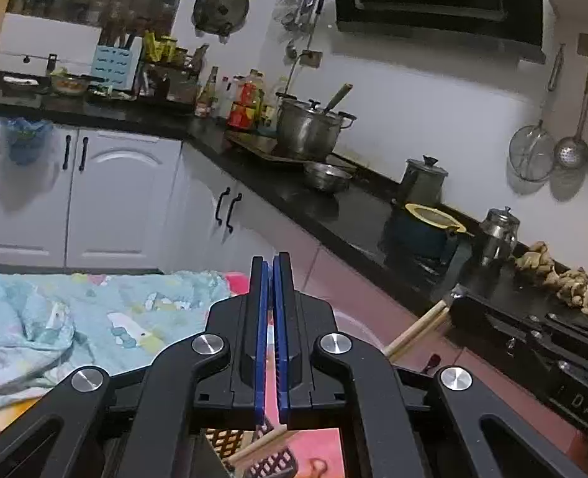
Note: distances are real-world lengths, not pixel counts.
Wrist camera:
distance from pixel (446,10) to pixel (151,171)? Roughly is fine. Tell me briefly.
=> Pixel (446,10) and pixel (151,171) are 120cm apart.
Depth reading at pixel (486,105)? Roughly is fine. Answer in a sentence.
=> Relative to the camera, pixel (486,105) sits at a depth of 104cm.
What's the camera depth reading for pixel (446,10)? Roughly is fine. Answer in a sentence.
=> Seen from the camera, pixel (446,10) lies at a depth of 99cm.
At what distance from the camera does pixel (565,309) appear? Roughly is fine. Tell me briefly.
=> The camera's distance to pixel (565,309) comes out to 71cm.
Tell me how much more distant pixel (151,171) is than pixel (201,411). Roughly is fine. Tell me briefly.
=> Pixel (151,171) sits deeper in the scene than pixel (201,411), by 130cm.
